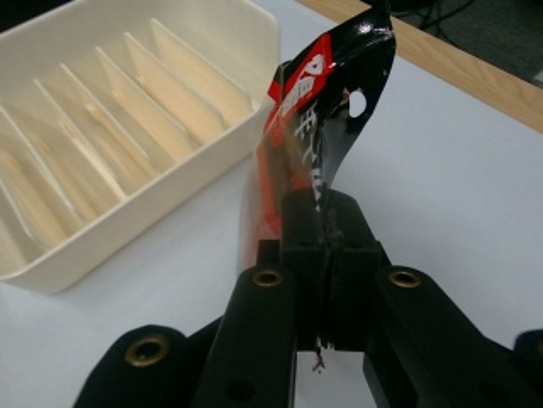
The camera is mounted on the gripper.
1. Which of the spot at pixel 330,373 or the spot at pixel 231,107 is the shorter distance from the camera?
The spot at pixel 330,373.
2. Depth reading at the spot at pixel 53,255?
8.1 inches.
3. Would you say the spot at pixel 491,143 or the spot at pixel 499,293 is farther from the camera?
The spot at pixel 491,143.
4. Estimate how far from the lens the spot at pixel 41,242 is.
9.0 inches.
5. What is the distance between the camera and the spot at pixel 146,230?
10.5 inches.
